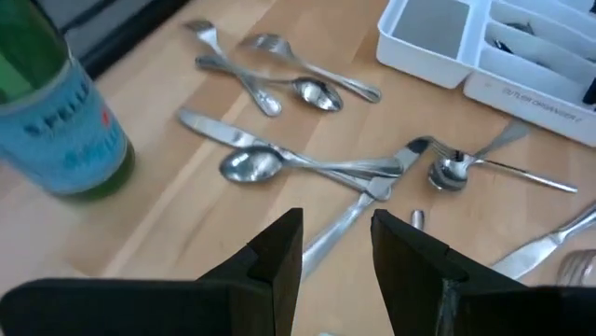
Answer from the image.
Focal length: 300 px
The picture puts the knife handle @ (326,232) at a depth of 27 centimetres.
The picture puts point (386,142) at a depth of 33 centimetres.
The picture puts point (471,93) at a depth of 37 centimetres.
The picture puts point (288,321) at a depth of 8 centimetres.
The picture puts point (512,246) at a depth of 29 centimetres.
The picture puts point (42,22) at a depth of 17 centimetres.
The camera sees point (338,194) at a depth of 29 centimetres.
